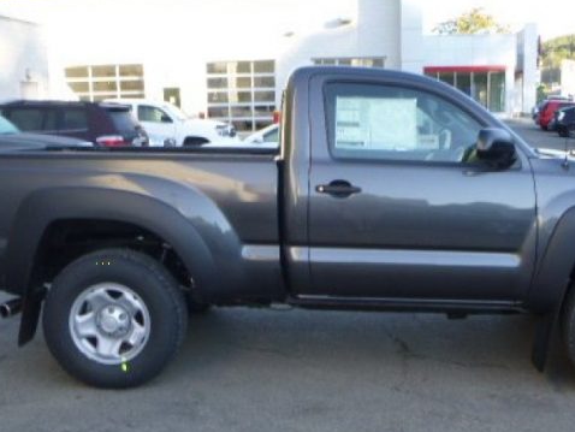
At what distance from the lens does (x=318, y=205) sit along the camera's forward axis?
420cm

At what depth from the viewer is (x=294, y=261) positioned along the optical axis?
4.29m

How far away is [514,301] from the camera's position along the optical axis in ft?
13.7

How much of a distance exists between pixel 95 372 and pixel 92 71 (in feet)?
102

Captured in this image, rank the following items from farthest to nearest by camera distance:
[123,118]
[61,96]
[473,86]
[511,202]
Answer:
[473,86]
[61,96]
[123,118]
[511,202]

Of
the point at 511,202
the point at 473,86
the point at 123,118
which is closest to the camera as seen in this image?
the point at 511,202

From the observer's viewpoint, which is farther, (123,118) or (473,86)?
(473,86)

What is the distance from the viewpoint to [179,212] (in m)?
4.27

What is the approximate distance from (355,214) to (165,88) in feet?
96.9

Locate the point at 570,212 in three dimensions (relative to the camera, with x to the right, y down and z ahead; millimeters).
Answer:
(1617, -20, 4040)

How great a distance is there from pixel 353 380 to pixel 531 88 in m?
42.0

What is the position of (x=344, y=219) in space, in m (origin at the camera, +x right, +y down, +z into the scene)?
(0.33, 0.02, 4.20)

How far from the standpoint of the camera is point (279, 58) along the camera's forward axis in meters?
31.3

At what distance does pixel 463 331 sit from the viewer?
5489mm

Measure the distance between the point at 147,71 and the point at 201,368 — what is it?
29.4m

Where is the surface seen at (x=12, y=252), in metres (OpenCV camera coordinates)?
(-1.64, 0.21, 4.47)

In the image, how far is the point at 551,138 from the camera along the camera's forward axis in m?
28.7

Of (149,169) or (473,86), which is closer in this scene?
(149,169)

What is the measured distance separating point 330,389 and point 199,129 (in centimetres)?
1441

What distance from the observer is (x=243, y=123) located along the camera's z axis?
3229cm

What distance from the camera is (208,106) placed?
32414 millimetres

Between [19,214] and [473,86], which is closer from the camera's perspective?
[19,214]

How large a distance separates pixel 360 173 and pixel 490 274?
953 mm
